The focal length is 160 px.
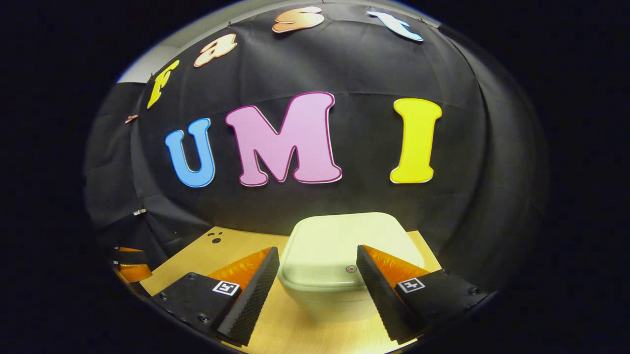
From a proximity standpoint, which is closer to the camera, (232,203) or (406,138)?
(406,138)

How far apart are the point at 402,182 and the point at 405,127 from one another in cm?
19.0

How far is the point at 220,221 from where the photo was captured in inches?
26.83

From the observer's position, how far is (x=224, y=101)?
39.9 cm

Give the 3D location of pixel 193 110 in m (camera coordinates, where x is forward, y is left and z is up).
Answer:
(0.410, 0.477, 0.317)

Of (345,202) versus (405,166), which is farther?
(345,202)

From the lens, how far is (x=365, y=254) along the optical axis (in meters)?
0.12

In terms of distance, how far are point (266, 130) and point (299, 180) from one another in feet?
0.67

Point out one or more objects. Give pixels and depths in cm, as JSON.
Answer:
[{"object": "garbage bin", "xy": [344, 260], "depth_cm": 18.4}]

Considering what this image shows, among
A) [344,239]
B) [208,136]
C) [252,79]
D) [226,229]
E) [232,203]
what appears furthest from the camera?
[226,229]

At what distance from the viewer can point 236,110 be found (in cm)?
40.9

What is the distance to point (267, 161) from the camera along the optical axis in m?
0.47

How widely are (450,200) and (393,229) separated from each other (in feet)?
1.43

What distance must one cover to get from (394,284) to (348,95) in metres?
0.45

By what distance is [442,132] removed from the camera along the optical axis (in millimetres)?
345

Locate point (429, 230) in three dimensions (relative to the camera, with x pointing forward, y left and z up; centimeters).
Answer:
(52.2, -49.7, -24.2)

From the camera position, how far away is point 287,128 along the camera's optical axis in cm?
42.0

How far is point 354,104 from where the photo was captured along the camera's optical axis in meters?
0.37
